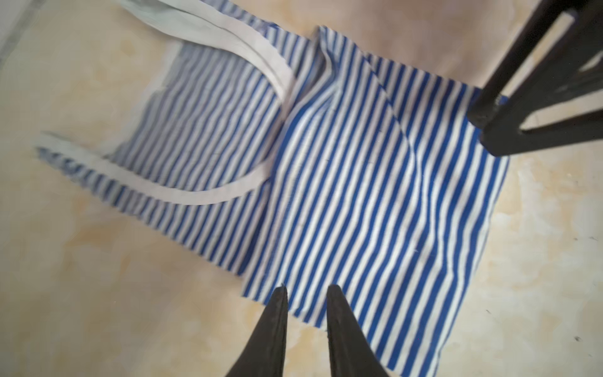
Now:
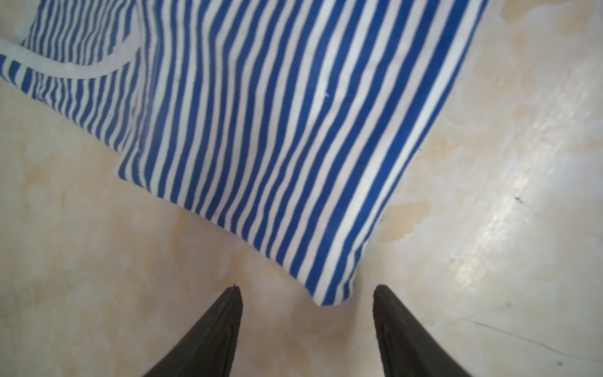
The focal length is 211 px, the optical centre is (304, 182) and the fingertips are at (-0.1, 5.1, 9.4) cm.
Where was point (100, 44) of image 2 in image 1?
[207, 176]
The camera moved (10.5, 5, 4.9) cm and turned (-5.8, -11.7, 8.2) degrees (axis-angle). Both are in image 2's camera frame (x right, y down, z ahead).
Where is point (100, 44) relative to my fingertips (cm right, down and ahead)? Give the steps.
In image 1: (207, 176)
Lens distortion: small
Corrected for the turn = (207, 176) rotated by (5.8, 11.7, -8.2) degrees = (254, 166)
Disparity in x = 254 - 100 = 154 px
Pixels from centre = 254 - 304 = -50 px
Depth = (focal length * move right - pixels from centre * move ahead) / disparity = (211 * 10.5 - (-50) * 4.9) / 154 = (2215.5 - (-245)) / 154 = 2460.5 / 154 = 16.0 cm
Right of the camera: about -15.6 cm
Down from the camera: about -9.8 cm
From the fingertips = (right, down, depth) - fingertips = (-15.6, -9.8, 16.0) - (-0.1, 5.1, 9.4) = (-15.5, -14.9, 6.6) cm
Between the fingers? no
